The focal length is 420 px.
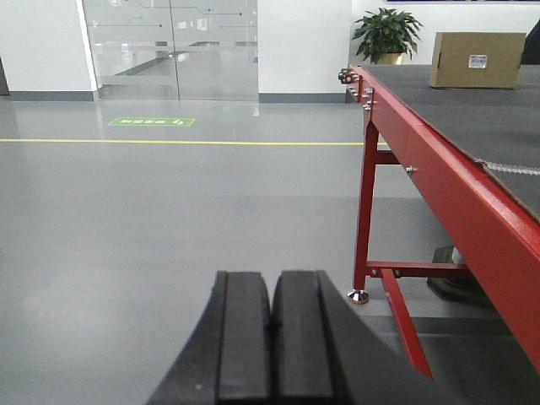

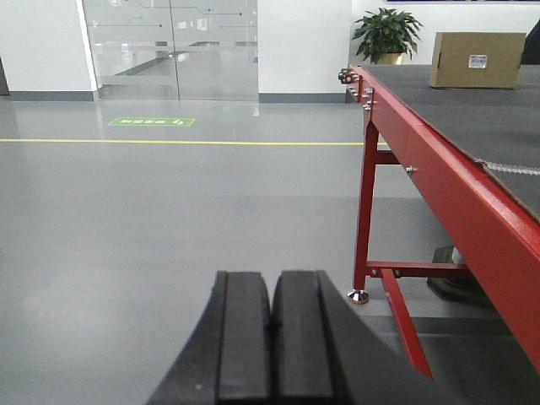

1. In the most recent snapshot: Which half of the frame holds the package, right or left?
right
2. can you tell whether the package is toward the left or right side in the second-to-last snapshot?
right
